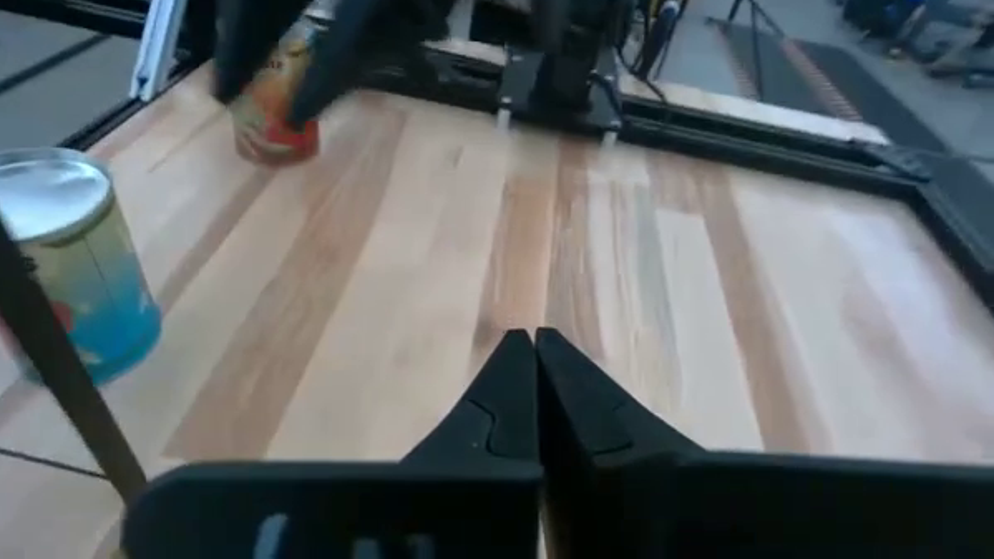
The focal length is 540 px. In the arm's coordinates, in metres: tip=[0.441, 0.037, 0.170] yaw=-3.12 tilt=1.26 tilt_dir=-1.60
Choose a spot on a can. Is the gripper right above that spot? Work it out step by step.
Can: pixel (45, 186)
Spot straight below the gripper: below the image
Gap right in the image ≈ -0.190 m
Gap up in the image ≈ 0.129 m
Image right, in the arm's axes = (cos(yaw), sin(yaw)) = (cos(-3.12), sin(-3.12)) = (-1.000, -0.022)
Image up, in the arm's axes = (-sin(yaw), cos(yaw)) = (0.022, -1.000)
Move = gap right * image right + gap up * image up = -0.190 * (-1.000, -0.022) + 0.129 * (0.022, -1.000) = (0.193, -0.125) m
New position = tip + move = (0.441, 0.037) + (0.193, -0.125) = (0.634, -0.088) m
Length of the move = sqrt(0.193^2 + (-0.125)^2) = 0.230 m
Lined up (within 0.02 m)? 0.230 >= 0.02, so no
